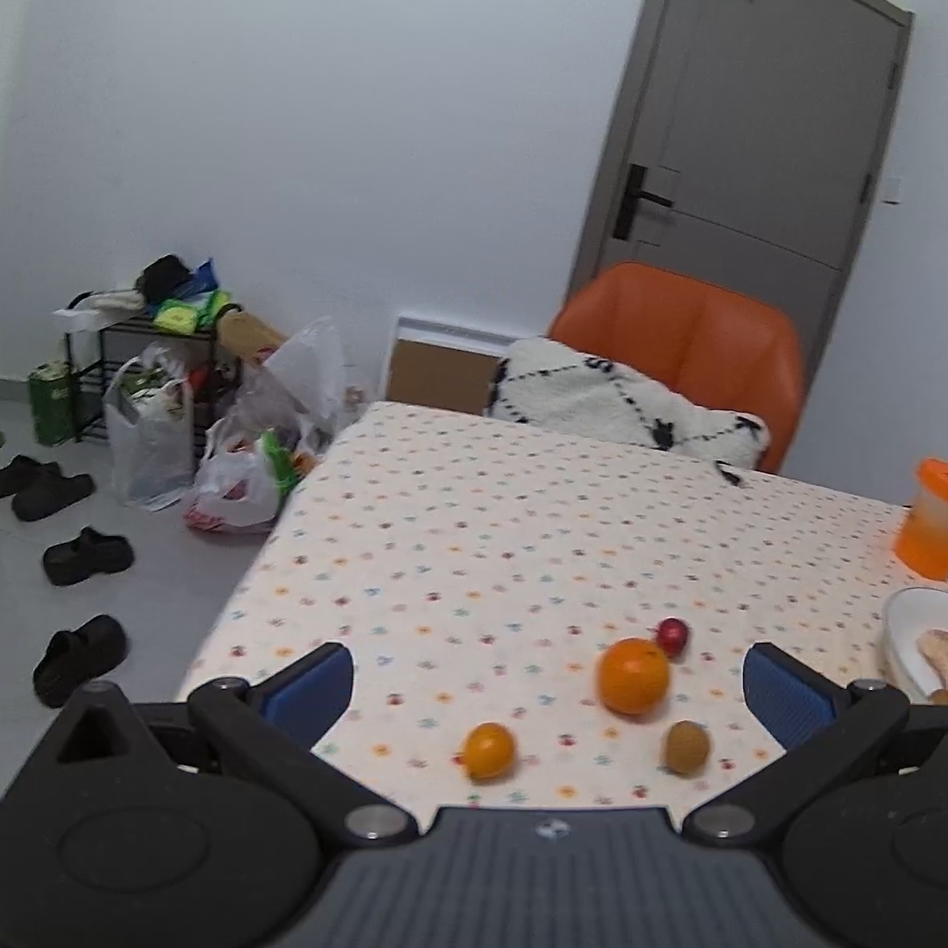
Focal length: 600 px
Question: Between the round orange fruit at (634, 674) and the small orange citrus fruit at (487, 753), which one is actually bigger?
Answer: The round orange fruit.

Question: is the small orange citrus fruit at (487, 753) left or right of the plate at (917, 609) in this picture?
Answer: Left.

Question: What horizontal direction, left or right, takes the small orange citrus fruit at (487, 753) to the round orange fruit at (634, 674) in this picture?
Answer: Right.

Question: In this photo, which way must the small orange citrus fruit at (487, 753) travel vertically to reach the plate at (917, 609): up or down?
Answer: Up.

